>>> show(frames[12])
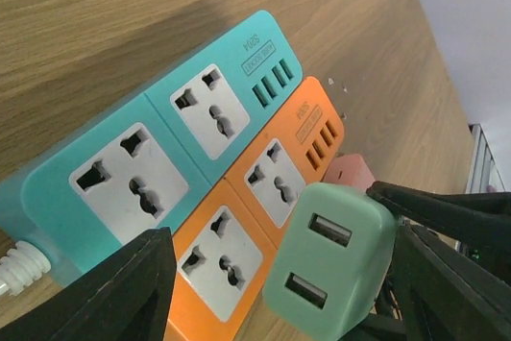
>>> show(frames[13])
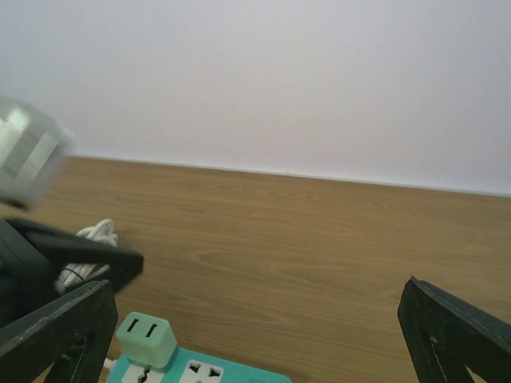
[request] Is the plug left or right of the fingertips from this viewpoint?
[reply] Left.
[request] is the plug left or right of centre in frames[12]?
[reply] Right.
